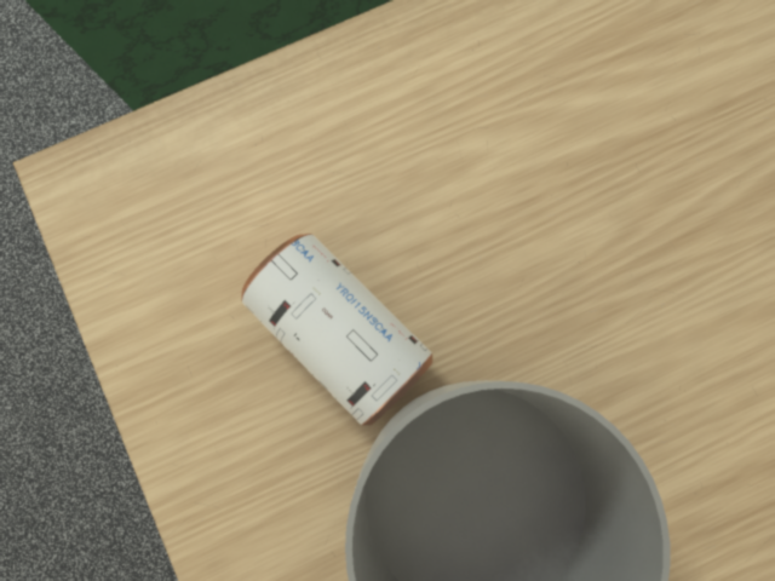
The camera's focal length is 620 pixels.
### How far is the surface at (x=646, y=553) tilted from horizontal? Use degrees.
90°

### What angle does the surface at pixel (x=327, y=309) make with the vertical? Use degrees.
82°

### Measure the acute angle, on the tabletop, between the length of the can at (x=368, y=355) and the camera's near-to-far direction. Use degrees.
45°

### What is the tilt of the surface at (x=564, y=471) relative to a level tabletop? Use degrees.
0°

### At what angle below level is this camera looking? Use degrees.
83°

